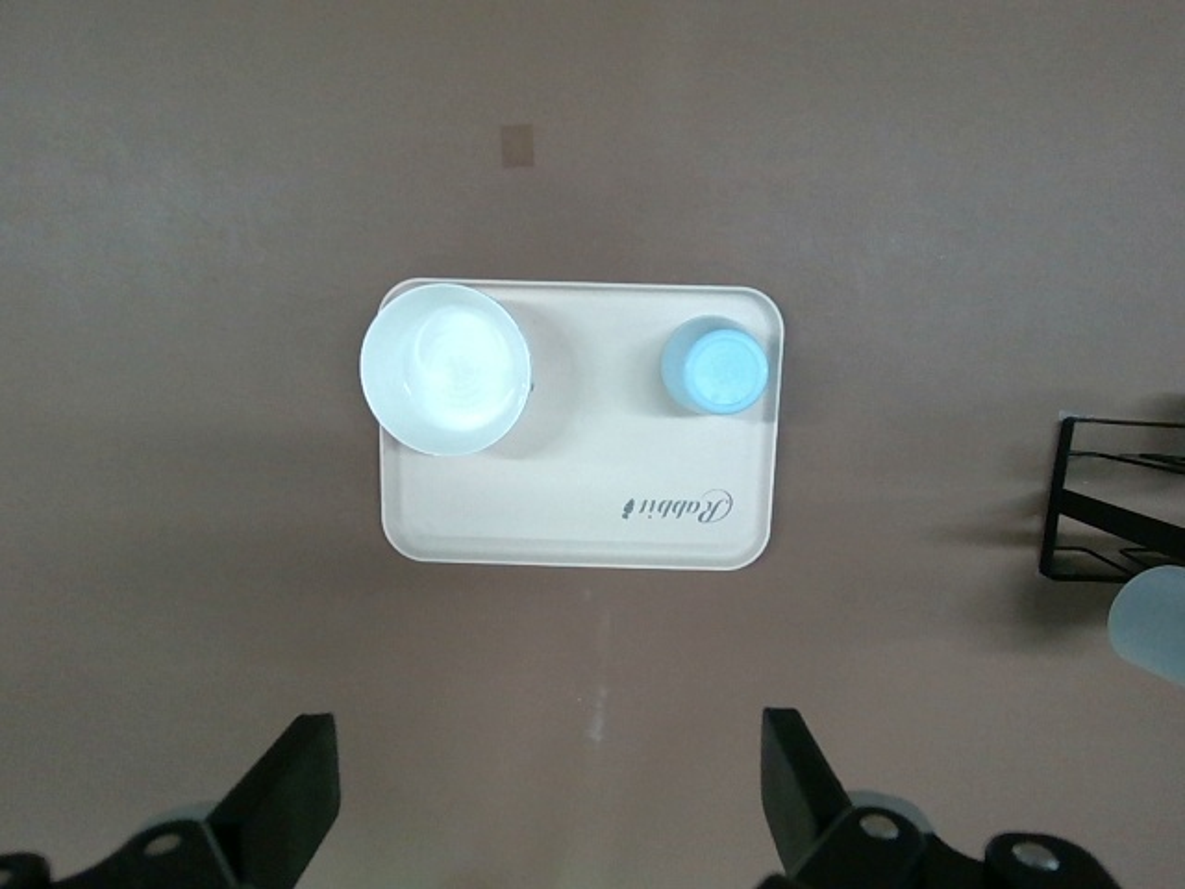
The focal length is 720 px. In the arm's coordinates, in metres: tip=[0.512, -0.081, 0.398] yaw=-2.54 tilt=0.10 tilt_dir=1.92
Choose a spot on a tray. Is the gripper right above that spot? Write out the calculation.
Tray: at (606, 476)
Going straight down, the gripper lands at: (598, 435)
Error right in the picture ≈ 0.006 m
Error up in the picture ≈ -0.033 m
Picture right, in the arm's axes = (cos(yaw), sin(yaw)) = (cos(-2.54), sin(-2.54)) = (-0.824, -0.566)
Picture up, in the arm's axes = (-sin(yaw), cos(yaw)) = (0.566, -0.824)
Move = error right * picture right + error up * picture up = 0.006 * (-0.824, -0.566) + (-0.033) * (0.566, -0.824) = (-0.024, 0.024) m
New position = tip + move = (0.512, -0.081) + (-0.024, 0.024) = (0.488, -0.057) m
Distance to move = sqrt((-0.024)^2 + 0.024^2) = 0.034 m
Lined up (within 0.02 m)? 0.034 >= 0.02, so no
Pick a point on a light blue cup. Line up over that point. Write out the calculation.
Light blue cup: at (713, 362)
Going straight down, the gripper lands at: (598, 435)
Error right in the picture ≈ 0.077 m
Error up in the picture ≈ 0.061 m
Picture right, in the arm's axes = (cos(yaw), sin(yaw)) = (cos(-2.54), sin(-2.54)) = (-0.824, -0.566)
Picture up, in the arm's axes = (-sin(yaw), cos(yaw)) = (0.566, -0.824)
Move = error right * picture right + error up * picture up = 0.077 * (-0.824, -0.566) + 0.061 * (0.566, -0.824) = (-0.029, -0.094) m
New position = tip + move = (0.512, -0.081) + (-0.029, -0.094) = (0.483, -0.175) m
Distance to move = sqrt((-0.029)^2 + (-0.094)^2) = 0.098 m
Lined up already (within 0.02 m)? 0.098 >= 0.02, so no
